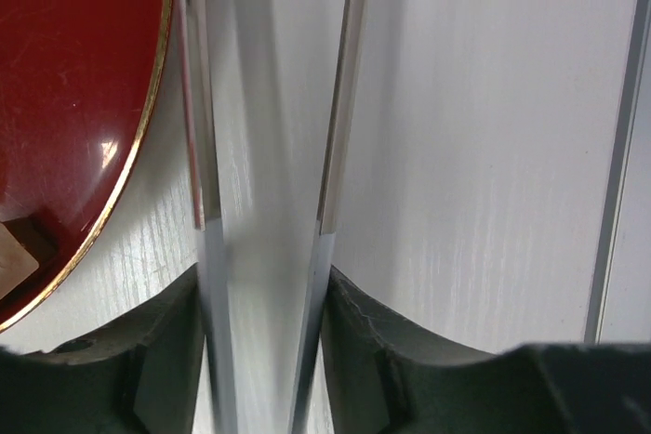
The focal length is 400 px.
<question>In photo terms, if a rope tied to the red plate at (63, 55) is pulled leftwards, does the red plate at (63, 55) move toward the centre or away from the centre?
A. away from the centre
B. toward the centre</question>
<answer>A.</answer>
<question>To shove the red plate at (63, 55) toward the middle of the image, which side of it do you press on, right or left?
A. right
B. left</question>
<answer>B.</answer>
